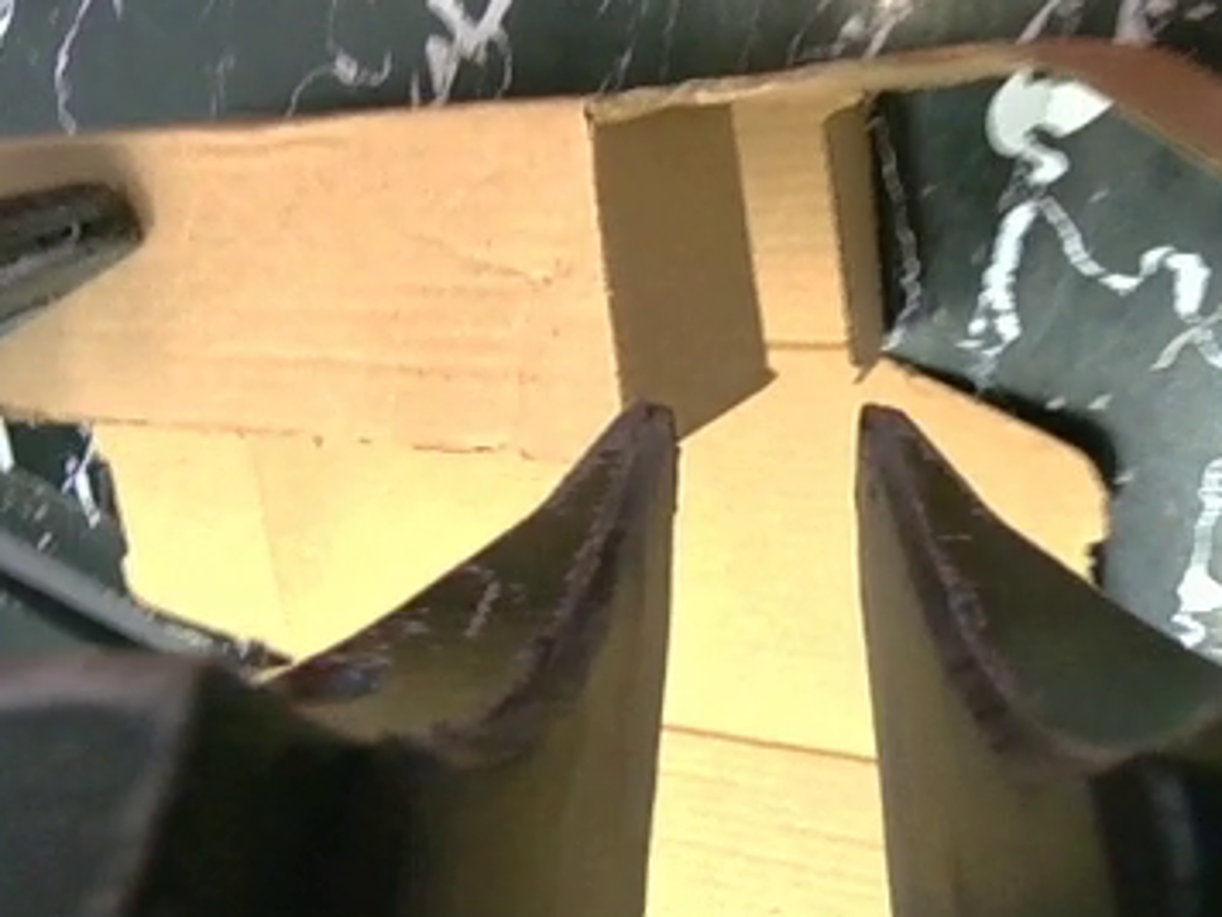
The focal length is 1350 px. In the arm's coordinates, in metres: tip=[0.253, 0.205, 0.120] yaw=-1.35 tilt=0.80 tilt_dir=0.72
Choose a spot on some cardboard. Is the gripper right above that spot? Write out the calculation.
Cardboard: at (372, 324)
Where the gripper would land: (1042, 273)
Offset right in the picture: about -0.074 m
Offset up in the picture: about 0.002 m
Picture right, in the arm's axes = (cos(yaw), sin(yaw)) = (cos(-1.35), sin(-1.35)) = (0.219, -0.976)
Picture up, in the arm's axes = (-sin(yaw), cos(yaw)) = (0.976, 0.219)
Move = offset right * picture right + offset up * picture up = -0.074 * (0.219, -0.976) + 0.002 * (0.976, 0.219) = (-0.014, 0.073) m
Target = tip + move = (0.253, 0.205) + (-0.014, 0.073) = (0.239, 0.278) m
Length of the move = sqrt((-0.014)^2 + 0.073^2) = 0.074 m
Lined up (within 0.02 m)? 0.074 >= 0.02, so no
